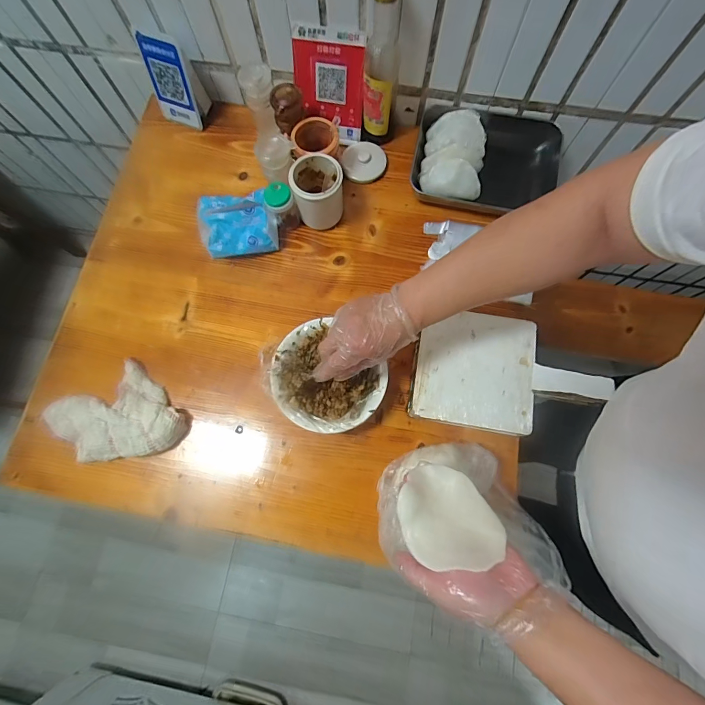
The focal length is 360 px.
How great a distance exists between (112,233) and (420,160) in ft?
1.955

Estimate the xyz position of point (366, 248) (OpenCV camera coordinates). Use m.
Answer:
(0.026, -0.189, 0.649)

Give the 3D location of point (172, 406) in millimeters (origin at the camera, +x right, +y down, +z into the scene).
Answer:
(-291, 87, 580)

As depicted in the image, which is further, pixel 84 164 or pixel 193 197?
pixel 84 164

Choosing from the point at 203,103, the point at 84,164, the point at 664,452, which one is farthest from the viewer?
the point at 84,164

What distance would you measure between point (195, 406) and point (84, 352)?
0.725 ft

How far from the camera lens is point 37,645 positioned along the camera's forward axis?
105.4cm

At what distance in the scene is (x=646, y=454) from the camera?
28.3 centimetres

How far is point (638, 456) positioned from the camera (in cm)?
29.2

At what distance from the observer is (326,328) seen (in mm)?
562

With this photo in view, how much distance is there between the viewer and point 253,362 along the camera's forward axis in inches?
23.64

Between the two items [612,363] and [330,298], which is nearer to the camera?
[330,298]

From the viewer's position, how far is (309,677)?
1.034m

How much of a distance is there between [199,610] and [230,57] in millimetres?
1418

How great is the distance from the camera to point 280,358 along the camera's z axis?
1.787 feet

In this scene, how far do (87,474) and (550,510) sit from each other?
3.257 feet

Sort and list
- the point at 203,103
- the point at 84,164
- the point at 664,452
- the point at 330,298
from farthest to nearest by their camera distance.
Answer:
1. the point at 84,164
2. the point at 203,103
3. the point at 330,298
4. the point at 664,452

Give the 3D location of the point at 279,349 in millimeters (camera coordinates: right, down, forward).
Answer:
(-111, -4, 550)

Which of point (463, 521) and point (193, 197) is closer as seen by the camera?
point (463, 521)

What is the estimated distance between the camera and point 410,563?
14.05 inches

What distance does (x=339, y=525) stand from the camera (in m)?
0.528

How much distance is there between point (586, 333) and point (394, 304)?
70.8 centimetres

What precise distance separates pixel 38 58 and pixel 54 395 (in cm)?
68.5
